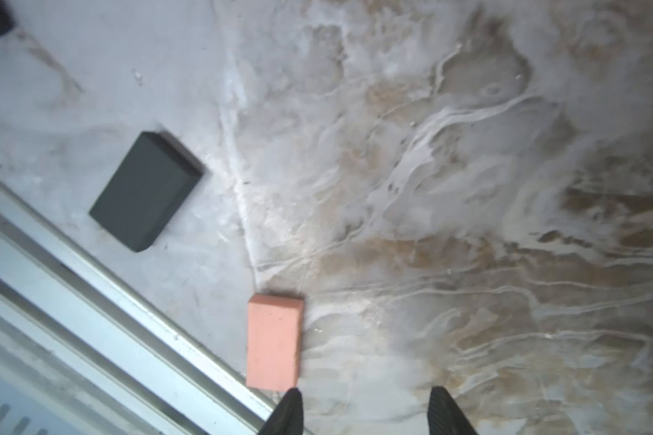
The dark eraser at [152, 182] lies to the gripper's left.
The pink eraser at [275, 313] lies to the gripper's left.
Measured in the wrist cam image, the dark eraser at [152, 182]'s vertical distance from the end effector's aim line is five centimetres up.
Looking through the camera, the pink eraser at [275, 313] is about thirteen centimetres away.
